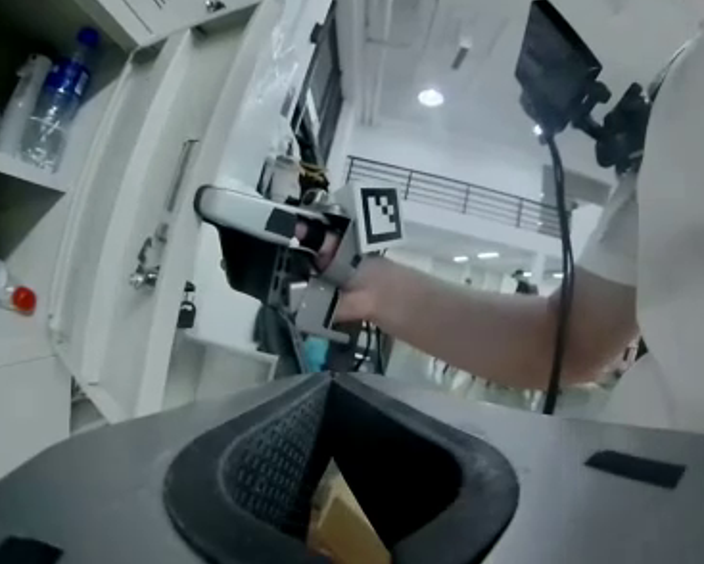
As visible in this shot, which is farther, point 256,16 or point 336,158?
point 336,158

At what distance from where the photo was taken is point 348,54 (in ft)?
12.880

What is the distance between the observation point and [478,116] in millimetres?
5107

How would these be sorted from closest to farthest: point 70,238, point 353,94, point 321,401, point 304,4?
point 321,401, point 70,238, point 304,4, point 353,94

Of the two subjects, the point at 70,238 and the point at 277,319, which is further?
the point at 277,319

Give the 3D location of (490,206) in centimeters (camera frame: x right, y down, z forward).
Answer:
(302.1, -156.0, 590.2)

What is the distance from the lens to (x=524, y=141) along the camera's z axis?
5.201 metres

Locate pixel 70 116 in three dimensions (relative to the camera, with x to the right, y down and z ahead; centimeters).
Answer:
(-41.6, -23.0, 26.7)

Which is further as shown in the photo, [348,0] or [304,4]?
[348,0]

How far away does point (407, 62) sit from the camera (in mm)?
4172

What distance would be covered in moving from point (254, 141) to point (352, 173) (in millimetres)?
5503

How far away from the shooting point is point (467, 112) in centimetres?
505.8

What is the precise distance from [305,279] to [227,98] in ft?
0.550

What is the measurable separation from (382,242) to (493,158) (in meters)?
6.824

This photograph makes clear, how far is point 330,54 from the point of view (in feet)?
12.383

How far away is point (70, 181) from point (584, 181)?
20.782 ft

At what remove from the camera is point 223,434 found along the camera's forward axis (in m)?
0.067

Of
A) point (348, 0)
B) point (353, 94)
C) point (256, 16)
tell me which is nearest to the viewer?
point (256, 16)

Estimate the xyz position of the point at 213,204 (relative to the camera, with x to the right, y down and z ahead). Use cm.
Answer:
(-10.2, -5.5, 19.3)

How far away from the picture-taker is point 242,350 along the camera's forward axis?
626mm

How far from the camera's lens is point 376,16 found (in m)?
3.279

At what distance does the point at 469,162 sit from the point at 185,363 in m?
6.623

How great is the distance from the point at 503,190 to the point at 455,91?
2402 mm
